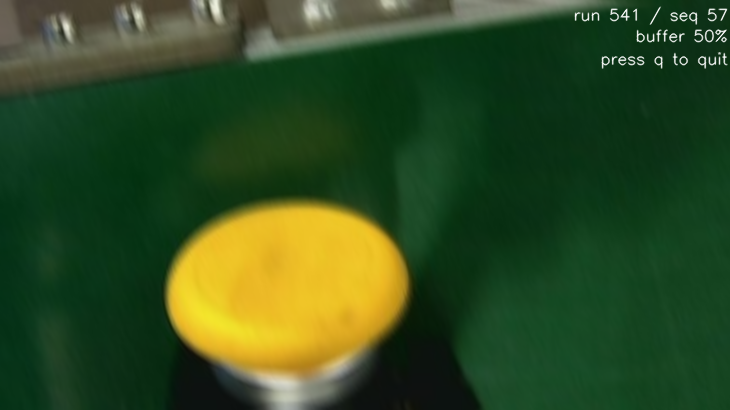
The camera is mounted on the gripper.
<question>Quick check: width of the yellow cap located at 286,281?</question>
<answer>0.043 meters</answer>
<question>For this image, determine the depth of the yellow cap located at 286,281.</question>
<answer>0.138 meters</answer>
